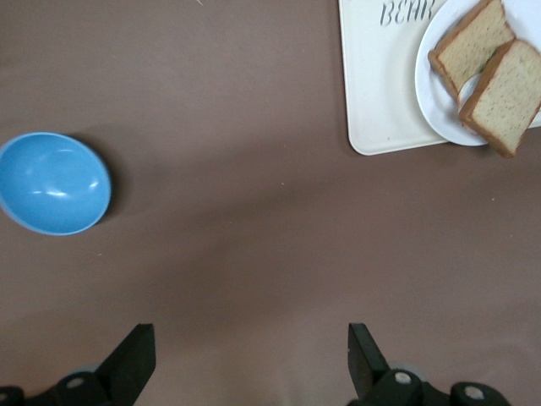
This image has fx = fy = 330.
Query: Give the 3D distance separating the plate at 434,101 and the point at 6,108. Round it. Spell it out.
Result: sixty centimetres
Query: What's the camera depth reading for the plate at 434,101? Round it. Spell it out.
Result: forty-nine centimetres
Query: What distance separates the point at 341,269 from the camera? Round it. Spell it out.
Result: fifty-seven centimetres
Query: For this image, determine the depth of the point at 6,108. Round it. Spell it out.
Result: forty-three centimetres
